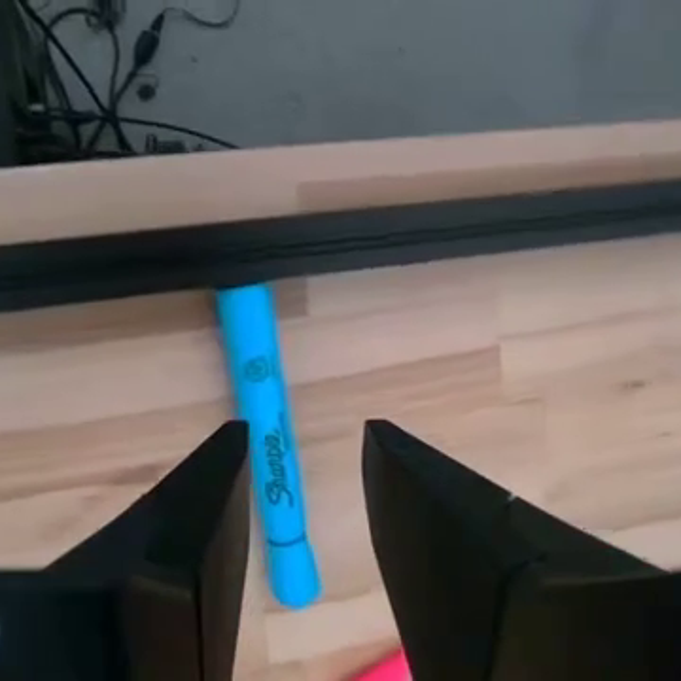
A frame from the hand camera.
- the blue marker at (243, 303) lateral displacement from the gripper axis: left: 0.014 meters
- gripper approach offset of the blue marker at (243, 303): 0.091 meters
